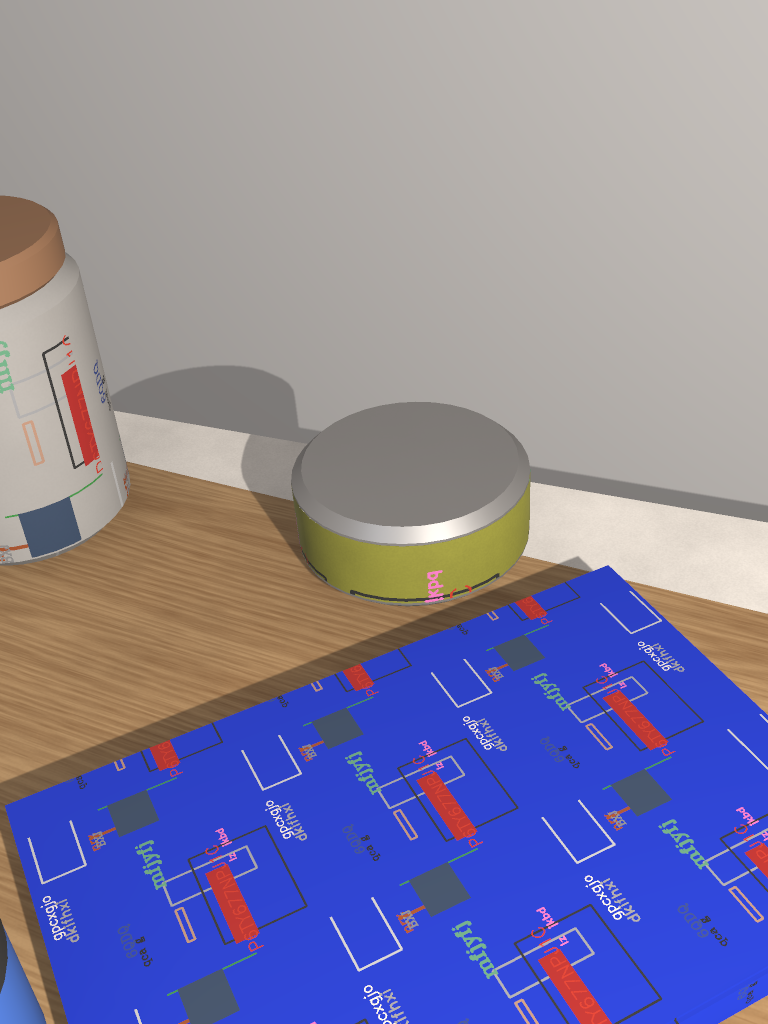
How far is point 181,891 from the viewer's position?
29.8cm

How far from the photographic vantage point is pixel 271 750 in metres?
0.34

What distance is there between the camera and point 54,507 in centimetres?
41.6

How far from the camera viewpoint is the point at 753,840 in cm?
30.0

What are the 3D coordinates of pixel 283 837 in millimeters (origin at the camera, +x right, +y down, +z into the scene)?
(-27, 88, 310)

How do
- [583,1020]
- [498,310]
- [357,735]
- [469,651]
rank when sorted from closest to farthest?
[583,1020]
[357,735]
[469,651]
[498,310]

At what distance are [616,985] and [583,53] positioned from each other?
19.51 inches

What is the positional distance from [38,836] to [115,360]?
0.60 metres

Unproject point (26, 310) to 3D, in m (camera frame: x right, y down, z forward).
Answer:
(-0.117, -0.066, 0.378)

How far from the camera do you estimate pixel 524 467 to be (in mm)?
403

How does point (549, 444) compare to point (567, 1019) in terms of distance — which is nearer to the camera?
point (567, 1019)

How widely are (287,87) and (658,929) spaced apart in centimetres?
55.4

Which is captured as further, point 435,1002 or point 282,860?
point 282,860

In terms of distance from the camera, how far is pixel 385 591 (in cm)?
39.0

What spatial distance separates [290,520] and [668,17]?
0.34 metres

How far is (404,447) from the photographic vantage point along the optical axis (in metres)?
0.41

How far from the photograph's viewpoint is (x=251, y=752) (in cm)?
33.4
